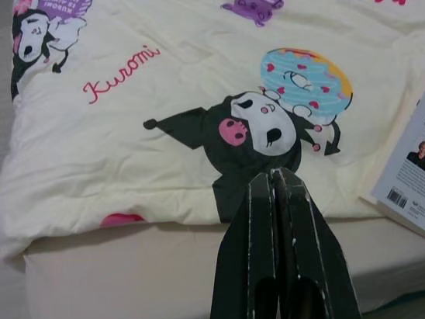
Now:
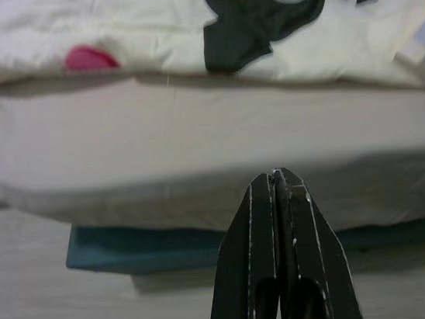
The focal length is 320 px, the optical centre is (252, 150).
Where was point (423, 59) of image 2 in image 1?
[378, 202]
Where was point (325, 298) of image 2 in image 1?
on the gripper
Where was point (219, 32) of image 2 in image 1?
[225, 187]
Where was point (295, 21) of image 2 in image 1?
hidden
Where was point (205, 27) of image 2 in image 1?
[213, 184]
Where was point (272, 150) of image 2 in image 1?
hidden
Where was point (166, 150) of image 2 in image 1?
[191, 289]
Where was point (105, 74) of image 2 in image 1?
[129, 224]
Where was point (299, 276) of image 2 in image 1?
on the gripper
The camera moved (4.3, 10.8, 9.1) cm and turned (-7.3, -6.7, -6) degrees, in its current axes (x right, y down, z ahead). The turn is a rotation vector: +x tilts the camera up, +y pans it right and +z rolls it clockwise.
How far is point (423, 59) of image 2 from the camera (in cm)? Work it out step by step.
Same point in image 1: (378, 202)
Lens distortion: small
With the camera's turn undone = (378, 202) rotated by (7.3, 6.7, 6) degrees = (417, 178)
Disparity in y = 178 − 59 = 119 px
Pixels from centre = 178 − 150 = 28 px
Depth = (focal length × move down − pixels from centre × move ahead) / disparity = (320 × 10.8 − 28 × 9.1) / 119 = (3456 − 254.8) / 119 = 3201.2 / 119 = 26.9 cm
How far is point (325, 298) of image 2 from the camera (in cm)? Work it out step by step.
Same point in image 1: it moves with the camera, so can't triangulate
Depth by eye ≈ 6.2 cm
